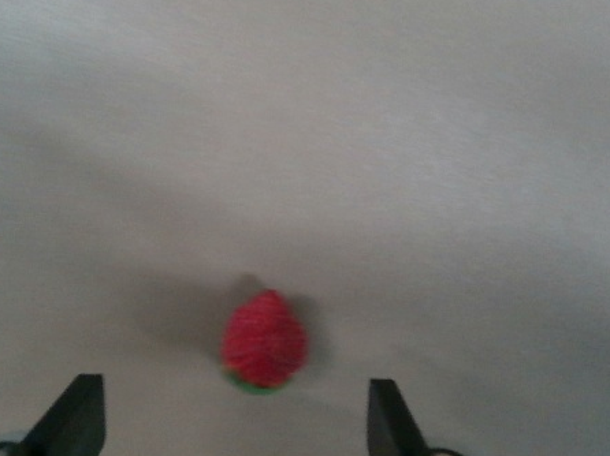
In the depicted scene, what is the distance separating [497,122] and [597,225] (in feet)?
0.187

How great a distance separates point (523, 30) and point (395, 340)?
4.91 inches

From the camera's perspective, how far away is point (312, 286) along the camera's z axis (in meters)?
0.204

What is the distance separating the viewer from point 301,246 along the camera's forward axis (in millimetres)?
201

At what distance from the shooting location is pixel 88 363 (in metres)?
0.202

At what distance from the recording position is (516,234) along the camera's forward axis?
0.208m

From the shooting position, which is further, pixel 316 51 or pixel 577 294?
pixel 577 294

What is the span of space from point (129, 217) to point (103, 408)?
7.1cm

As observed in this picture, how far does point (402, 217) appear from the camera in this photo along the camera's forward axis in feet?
0.665

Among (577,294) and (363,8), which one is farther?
(577,294)

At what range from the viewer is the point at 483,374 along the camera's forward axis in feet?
0.708

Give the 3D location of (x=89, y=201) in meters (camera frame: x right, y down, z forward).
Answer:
(-0.080, -0.010, 0.192)

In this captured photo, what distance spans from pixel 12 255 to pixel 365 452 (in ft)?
0.519

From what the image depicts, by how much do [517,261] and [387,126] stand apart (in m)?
0.073

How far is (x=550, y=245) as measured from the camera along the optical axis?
0.209 meters

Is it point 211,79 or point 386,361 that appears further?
point 386,361

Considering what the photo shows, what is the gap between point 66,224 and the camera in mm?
192

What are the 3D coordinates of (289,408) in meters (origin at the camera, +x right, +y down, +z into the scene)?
(-0.007, 0.072, 0.212)

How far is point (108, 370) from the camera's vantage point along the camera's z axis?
0.203 meters

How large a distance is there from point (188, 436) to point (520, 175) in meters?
0.164

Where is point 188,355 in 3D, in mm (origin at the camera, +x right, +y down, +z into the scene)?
(-46, 50, 205)
